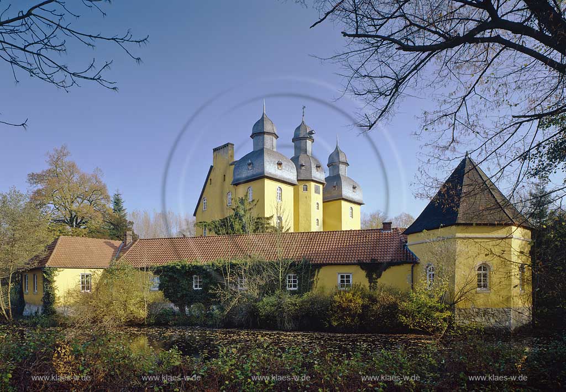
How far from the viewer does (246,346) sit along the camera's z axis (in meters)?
9.74

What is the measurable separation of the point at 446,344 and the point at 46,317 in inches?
741

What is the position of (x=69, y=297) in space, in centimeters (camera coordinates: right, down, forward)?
(-1139, 544, 2111)

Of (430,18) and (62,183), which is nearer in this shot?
(430,18)

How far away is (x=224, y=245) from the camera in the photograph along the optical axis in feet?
75.1

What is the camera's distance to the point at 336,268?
19469 millimetres

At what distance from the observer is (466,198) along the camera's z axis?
674cm

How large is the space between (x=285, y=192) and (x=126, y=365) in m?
26.9

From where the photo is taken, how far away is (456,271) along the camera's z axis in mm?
15766

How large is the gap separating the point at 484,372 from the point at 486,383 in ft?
0.56

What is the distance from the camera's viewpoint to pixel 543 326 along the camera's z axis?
1568 cm

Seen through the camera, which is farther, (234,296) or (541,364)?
(234,296)

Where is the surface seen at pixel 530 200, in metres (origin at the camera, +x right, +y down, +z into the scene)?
(3.81, 0.07, 6.09)

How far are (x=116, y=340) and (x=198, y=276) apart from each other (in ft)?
44.4

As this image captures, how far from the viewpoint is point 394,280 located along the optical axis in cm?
1845

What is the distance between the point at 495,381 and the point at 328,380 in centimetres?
267

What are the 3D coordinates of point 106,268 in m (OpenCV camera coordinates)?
(-10.08, 4.16, 22.66)

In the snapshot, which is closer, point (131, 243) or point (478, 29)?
point (478, 29)

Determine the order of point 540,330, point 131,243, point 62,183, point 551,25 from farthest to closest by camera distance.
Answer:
point 62,183
point 131,243
point 540,330
point 551,25

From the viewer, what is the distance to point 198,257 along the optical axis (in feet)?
73.9

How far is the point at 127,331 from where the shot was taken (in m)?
17.7

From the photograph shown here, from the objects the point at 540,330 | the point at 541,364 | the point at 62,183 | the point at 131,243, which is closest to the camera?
the point at 541,364

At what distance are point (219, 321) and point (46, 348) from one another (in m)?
12.7
